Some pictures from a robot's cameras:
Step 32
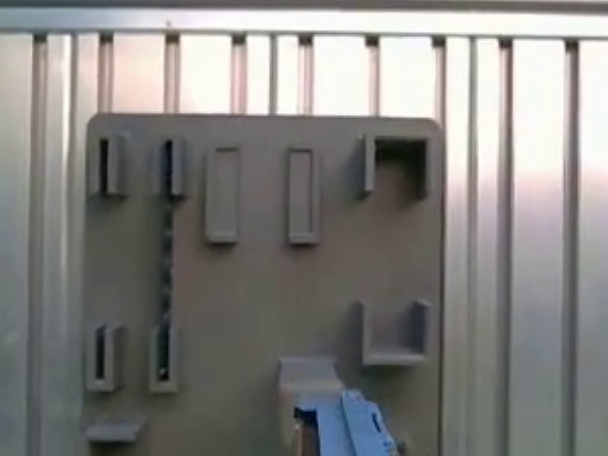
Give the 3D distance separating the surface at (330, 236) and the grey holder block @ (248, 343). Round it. About 8 centimeters, straight-line.
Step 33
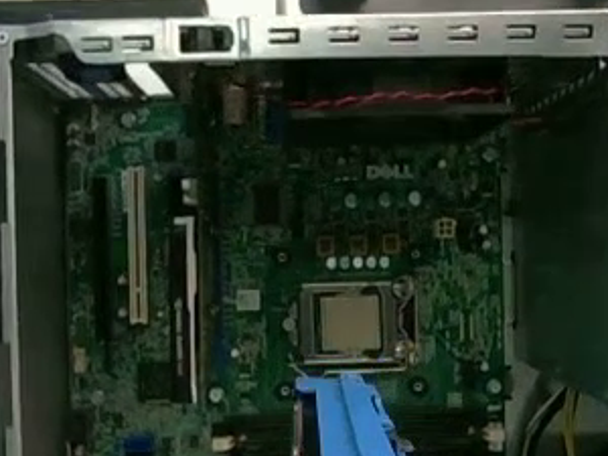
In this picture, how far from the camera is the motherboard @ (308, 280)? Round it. I'd estimate 45 centimeters.
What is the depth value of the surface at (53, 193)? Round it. The depth is 41 centimeters.
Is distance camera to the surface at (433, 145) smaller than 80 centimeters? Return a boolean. True
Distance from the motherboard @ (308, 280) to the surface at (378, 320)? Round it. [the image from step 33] I get 4 centimeters.
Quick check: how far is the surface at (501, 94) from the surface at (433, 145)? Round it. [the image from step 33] 13 centimeters
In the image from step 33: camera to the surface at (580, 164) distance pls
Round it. 35 centimeters.
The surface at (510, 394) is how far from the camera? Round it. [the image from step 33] Depth: 46 centimeters.
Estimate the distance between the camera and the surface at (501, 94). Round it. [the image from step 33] Somewhere near 32 centimeters.
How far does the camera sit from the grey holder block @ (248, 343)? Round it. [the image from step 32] About 46 centimeters from the camera.
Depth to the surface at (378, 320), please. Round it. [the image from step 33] The camera is 44 centimeters from the surface at (378, 320).
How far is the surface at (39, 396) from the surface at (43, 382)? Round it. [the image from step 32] ~1 centimeter
